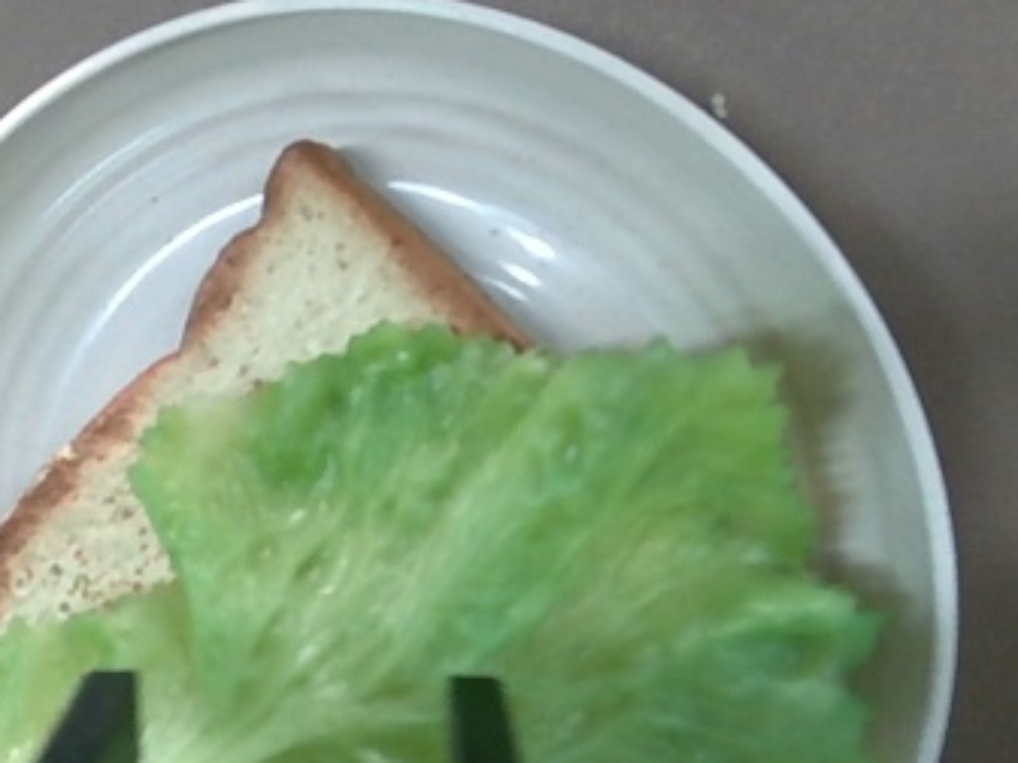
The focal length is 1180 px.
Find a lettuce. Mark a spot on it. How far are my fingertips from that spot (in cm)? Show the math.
Where the fingertips would meet: at (297, 743), depth: about 16.4 cm
Lettuce: at (431, 507), depth: about 17.2 cm
Ahead = object depth - fingertip depth = 17.2 - 16.4 = 0.8 cm
Right of the fingertips: about 1.9 cm
Down from the fingertips: about -3.2 cm
Total distance = sqrt(ahead^2 + right^2 + down^2) = sqrt(0.8^2 + 1.9^2 + (-3.2)^2) = 3.8 cm
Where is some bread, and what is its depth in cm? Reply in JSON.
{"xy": [328, 264], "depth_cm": 20.3}
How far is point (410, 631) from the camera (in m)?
0.17
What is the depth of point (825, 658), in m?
0.17
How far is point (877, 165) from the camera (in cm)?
19.9
